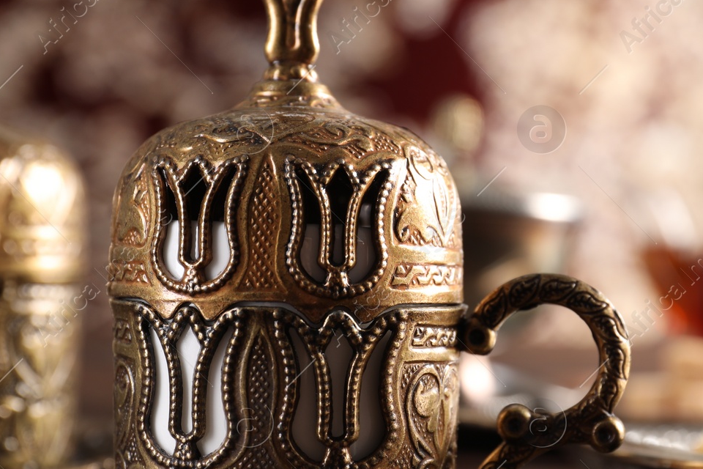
**Question:** What is the depth value of the domed metal lid at pixel (x=288, y=198)?
1) 0.046 meters 2) 0.154 meters 3) 0.282 meters 4) 0.085 meters
**Answer:** 3

